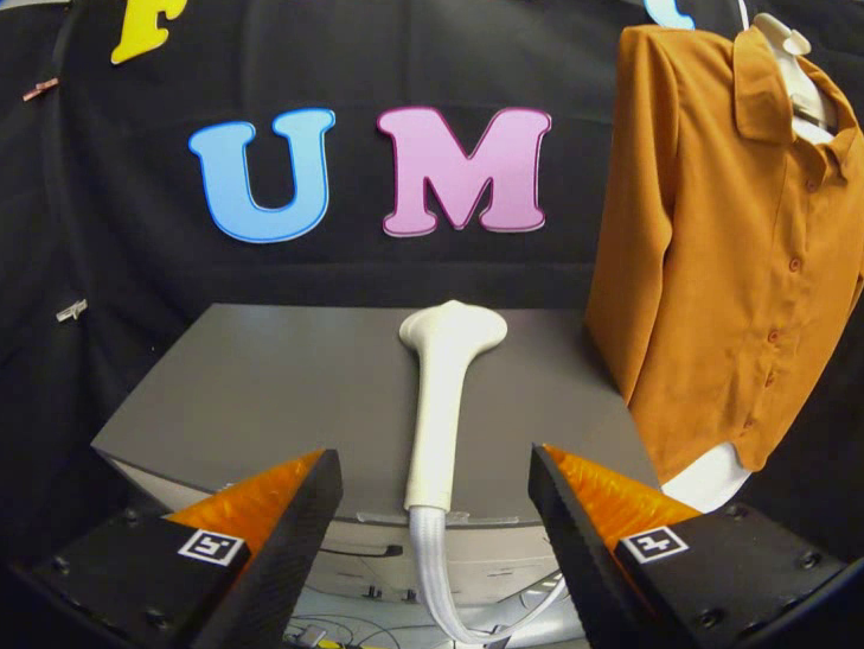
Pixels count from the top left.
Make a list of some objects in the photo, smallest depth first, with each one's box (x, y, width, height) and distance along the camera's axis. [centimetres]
blue letter U: [188, 108, 147, 135]; 64.9 cm
pink letter M: [378, 107, 174, 130]; 75.5 cm

